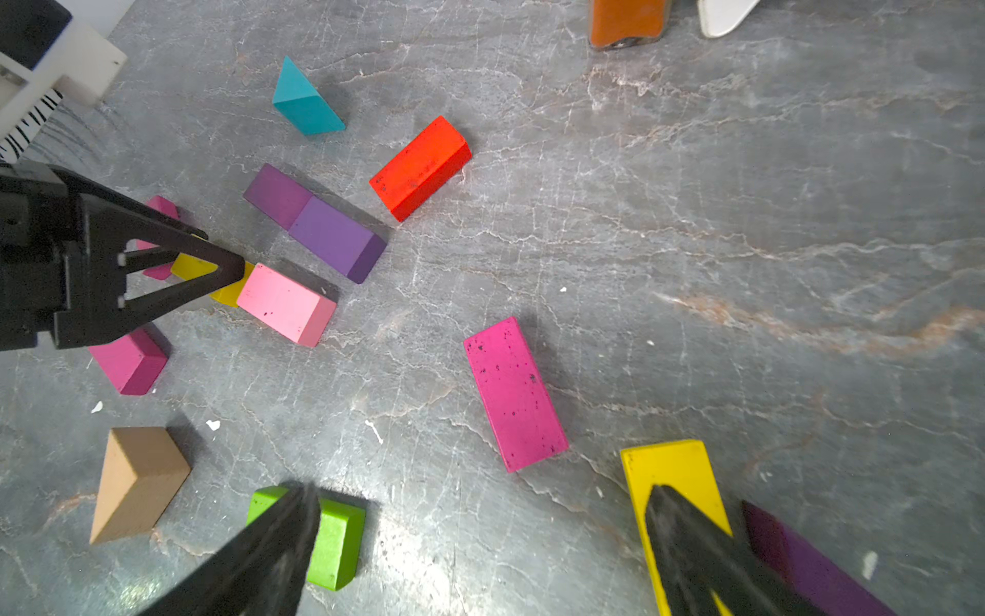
### How much up-down offset separates the green block seen at x=341, y=538 from the TCP's approach line in the tool frame?
down: 0.075 m

### Is the green block seen at x=341, y=538 on the left or right of the gripper as seen in the photo?
left

### In this picture, how far from the camera is the green block seen at x=341, y=538?
0.162 m

